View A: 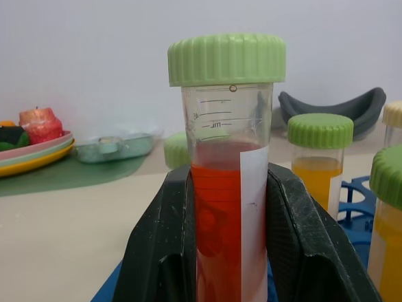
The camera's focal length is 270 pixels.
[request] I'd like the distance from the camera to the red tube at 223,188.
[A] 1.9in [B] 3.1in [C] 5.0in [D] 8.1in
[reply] B
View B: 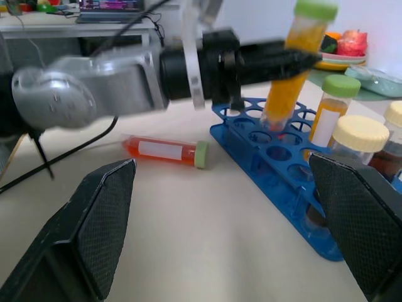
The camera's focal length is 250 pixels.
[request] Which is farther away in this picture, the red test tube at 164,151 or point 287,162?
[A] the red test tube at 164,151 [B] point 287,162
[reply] A
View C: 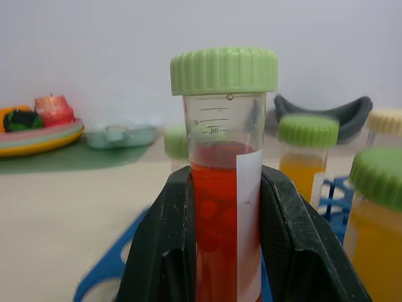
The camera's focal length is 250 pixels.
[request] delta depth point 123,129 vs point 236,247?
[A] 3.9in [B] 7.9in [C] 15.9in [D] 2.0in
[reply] C
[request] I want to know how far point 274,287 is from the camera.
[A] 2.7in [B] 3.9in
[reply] A
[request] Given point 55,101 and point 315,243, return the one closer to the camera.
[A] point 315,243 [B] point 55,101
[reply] A
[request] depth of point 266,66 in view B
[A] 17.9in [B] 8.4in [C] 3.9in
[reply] B
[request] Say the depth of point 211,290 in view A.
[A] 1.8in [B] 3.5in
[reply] B
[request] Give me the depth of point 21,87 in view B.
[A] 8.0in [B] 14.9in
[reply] A
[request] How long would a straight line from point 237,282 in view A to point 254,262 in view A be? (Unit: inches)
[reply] 0.3in
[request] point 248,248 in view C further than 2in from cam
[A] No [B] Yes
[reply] B
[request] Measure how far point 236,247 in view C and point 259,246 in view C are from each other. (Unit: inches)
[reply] 0.4in
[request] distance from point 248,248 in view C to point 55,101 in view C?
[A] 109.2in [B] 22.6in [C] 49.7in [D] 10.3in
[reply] B
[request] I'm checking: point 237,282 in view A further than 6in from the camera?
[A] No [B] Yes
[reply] A
